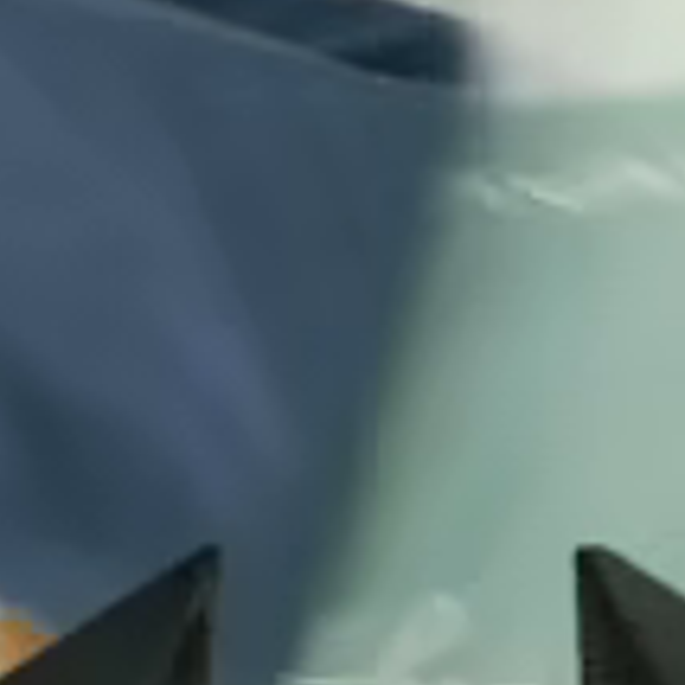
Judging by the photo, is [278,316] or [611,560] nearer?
[611,560]

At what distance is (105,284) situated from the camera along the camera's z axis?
36.8 cm

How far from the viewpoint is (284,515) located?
36.3cm

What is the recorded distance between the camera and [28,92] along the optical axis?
362mm

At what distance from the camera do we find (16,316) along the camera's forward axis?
383mm

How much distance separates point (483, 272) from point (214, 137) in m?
0.071

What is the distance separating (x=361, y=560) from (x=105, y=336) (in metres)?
0.086

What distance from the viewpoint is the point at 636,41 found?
0.952 feet

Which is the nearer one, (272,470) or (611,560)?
(611,560)

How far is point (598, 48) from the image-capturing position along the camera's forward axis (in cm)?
29.4

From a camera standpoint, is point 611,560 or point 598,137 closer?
point 611,560

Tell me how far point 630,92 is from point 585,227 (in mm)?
30

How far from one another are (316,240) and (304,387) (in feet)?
0.122

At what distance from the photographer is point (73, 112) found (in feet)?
1.172

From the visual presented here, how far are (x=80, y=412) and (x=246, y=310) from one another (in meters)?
0.062

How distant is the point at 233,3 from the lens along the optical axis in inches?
13.00

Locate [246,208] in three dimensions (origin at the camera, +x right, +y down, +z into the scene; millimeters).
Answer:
(-22, -31, 341)

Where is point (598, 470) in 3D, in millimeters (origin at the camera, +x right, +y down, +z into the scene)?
(56, 28, 320)

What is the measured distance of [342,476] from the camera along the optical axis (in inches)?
13.92

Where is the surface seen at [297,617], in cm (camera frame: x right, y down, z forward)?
(-1.1, 6.9, 37.2)
